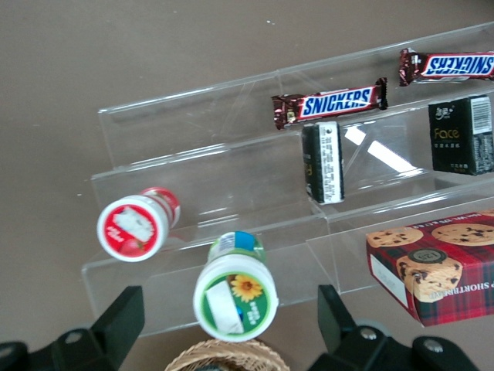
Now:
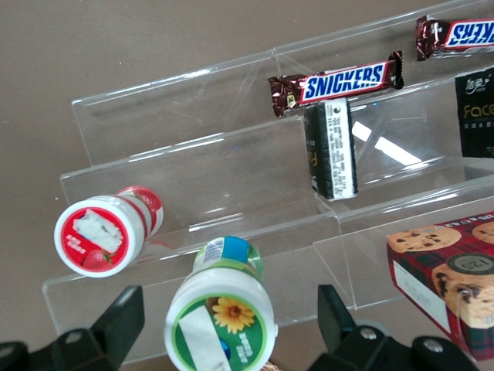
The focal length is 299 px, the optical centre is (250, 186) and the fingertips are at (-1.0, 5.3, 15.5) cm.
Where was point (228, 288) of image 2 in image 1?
[242, 268]
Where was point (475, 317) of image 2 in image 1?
[424, 294]
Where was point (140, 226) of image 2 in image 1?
[166, 221]
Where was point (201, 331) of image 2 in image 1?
[222, 299]
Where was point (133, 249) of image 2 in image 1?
[161, 239]
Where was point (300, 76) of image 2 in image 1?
[299, 95]
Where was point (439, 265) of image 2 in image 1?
[402, 256]
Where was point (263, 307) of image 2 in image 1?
[268, 283]
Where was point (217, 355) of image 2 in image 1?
[233, 317]
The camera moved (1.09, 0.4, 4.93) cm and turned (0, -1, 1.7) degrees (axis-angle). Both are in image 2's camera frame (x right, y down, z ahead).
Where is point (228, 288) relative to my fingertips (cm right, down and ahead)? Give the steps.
In image 1: (242, 268)
Lens distortion: small
With the camera's turn undone = (242, 268) rotated by (0, 1, -1.7) degrees = (250, 268)
Disparity in x = 250 - 228 = 22 px
Pixels from centre = 250 - 250 = 0 px
Depth = (focal length * move right - pixels from centre * move ahead) / disparity = (299 * 1.09 - 0 * 4.93) / 22 = (325.91 - 0) / 22 = 325.91 / 22 = 14.8 cm
Right of the camera = (x - centre x) * depth / focal length = (228 - 250) * 14.8 / 299 = -1.1 cm
Down from the camera = (y - centre y) * depth / focal length = (288 - 186) * 14.8 / 299 = 5.0 cm
Offset = (right, down, depth) - fingertips = (-1.1, 5.0, 14.8) - (-1.0, 5.3, 15.5) = (-0.1, -0.3, -0.7) cm
Is that point where the fingertips would close? yes
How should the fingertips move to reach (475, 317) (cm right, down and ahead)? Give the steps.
In image 1: (424, 294)
Lens distortion: small
With the camera's turn undone = (424, 294) rotated by (0, 1, -1.7) degrees = (434, 290)
Disparity in x = 434 - 475 = -41 px
Pixels from centre = 434 - 250 = 184 px
Depth = (focal length * move right - pixels from centre * move ahead) / disparity = (299 * 1.09 - 184 * 4.93) / (-41) = (325.91 - 907.12) / (-41) = -581.21 / (-41) = 14.2 cm
Right of the camera = (x - centre x) * depth / focal length = (475 - 250) * 14.2 / 299 = 10.7 cm
Down from the camera = (y - centre y) * depth / focal length = (317 - 186) * 14.2 / 299 = 6.2 cm
Offset = (right, down, depth) - fingertips = (10.7, 6.2, 14.2) - (-1.0, 5.3, 15.5) = (11.7, 0.9, -1.3) cm
Is that point where the fingertips would close? no
